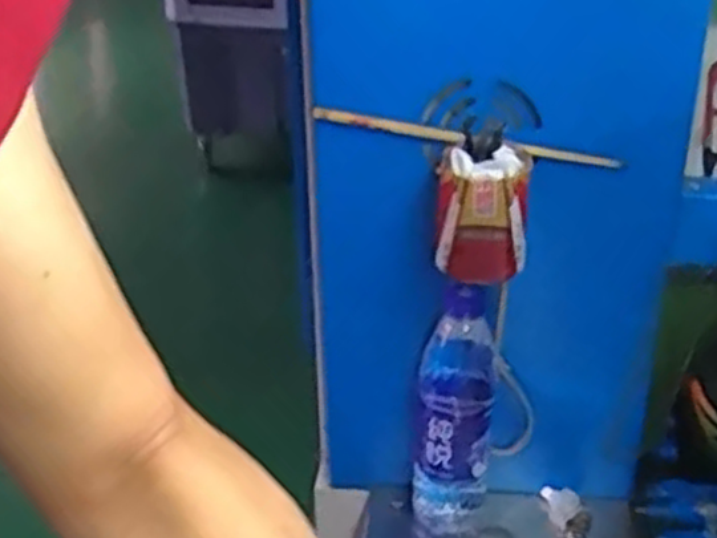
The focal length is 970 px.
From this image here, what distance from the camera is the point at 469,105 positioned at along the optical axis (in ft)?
2.410

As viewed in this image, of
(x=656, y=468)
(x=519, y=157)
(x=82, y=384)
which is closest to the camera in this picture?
(x=82, y=384)

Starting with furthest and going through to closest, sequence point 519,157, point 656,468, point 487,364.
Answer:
point 656,468 > point 487,364 > point 519,157

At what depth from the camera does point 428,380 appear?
0.795m

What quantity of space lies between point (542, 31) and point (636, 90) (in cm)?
13.5

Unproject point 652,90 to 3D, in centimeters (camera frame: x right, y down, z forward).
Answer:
(23.1, -14.0, 75.0)

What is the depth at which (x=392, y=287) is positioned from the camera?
0.837 m

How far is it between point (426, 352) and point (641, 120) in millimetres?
257

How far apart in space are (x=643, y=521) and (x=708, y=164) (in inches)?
13.24

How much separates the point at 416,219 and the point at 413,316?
0.091 m

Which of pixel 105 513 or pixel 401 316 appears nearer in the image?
pixel 105 513

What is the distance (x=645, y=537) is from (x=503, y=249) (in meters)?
0.347

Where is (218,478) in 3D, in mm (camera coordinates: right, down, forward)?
(-53, 81, 381)

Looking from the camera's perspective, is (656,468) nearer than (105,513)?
No

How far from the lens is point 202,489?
1.232 feet

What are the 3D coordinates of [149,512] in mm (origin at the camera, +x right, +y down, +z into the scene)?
(-78, 92, 376)

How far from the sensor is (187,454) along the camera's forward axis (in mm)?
386

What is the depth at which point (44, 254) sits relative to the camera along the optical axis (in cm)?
32.0

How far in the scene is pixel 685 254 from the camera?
0.746m

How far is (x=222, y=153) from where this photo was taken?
2.929 metres

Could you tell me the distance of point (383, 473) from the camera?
87.1 centimetres

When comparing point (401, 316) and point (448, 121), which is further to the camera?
point (401, 316)

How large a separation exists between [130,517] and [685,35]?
21.21 inches
